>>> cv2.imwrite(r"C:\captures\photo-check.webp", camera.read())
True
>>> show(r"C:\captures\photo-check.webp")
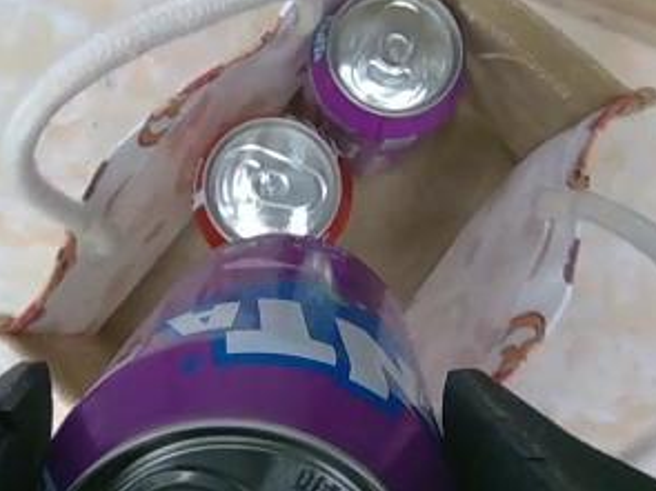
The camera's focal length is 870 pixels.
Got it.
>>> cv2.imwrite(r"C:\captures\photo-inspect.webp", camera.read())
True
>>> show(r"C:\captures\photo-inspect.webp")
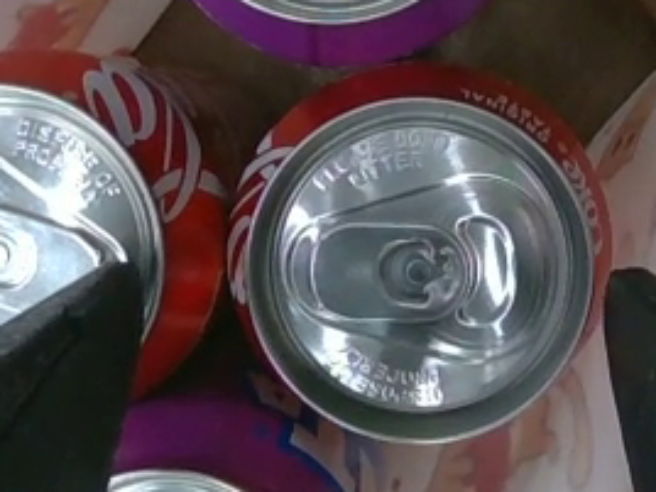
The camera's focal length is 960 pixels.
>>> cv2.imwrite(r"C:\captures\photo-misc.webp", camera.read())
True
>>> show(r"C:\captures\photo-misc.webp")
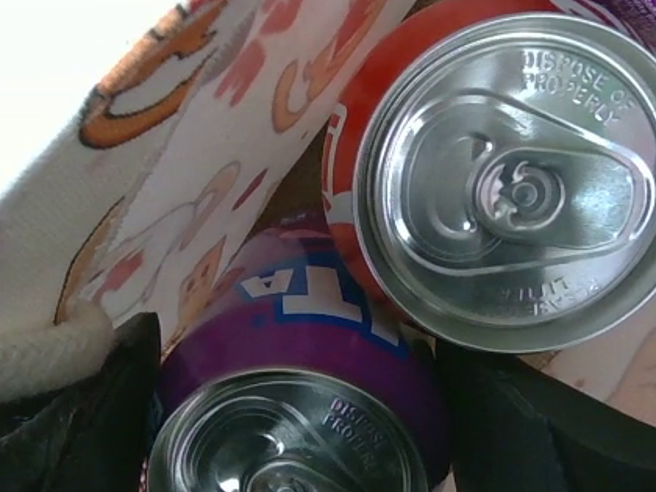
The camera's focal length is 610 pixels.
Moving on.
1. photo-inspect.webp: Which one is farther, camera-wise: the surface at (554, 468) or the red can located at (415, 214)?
The surface at (554, 468) lies farther out.
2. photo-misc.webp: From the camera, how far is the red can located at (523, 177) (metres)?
Depth: 0.094 m.
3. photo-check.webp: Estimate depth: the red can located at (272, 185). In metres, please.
Depth: 0.338 m.
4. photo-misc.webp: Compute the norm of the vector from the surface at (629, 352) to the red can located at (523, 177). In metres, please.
Around 0.131 m.
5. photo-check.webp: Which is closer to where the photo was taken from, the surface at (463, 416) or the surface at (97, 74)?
The surface at (463, 416) sits closer.
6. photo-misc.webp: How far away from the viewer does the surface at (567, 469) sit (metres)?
About 0.071 m.
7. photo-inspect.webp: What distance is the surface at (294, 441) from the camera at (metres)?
The depth is 0.167 m.
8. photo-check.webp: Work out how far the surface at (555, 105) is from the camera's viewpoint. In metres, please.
About 0.352 m from the camera.
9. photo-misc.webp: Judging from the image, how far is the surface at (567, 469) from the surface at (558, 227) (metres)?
They're about 0.039 m apart.
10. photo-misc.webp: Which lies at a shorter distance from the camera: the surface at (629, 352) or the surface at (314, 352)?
The surface at (314, 352).
